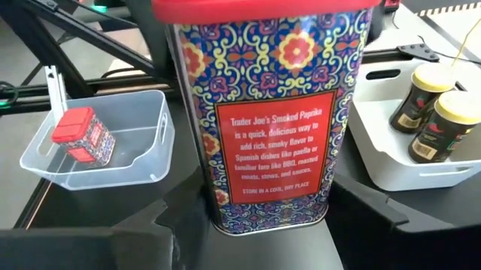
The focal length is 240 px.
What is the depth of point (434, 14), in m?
2.25
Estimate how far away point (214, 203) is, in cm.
8.7
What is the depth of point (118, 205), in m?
0.38
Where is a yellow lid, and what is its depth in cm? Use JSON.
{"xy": [433, 78], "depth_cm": 33.0}
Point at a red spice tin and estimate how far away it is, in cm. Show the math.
Position in the image: (80, 134)
Edge pixels: (72, 155), (99, 121)
Size in the image = √((99 - 72)² + (155 - 121)²) = 43 px
Physical size ≈ 6.9 cm
Distance = focal length × physical size / size in the image = 240 × 6.9 / 43 = 38.5 cm
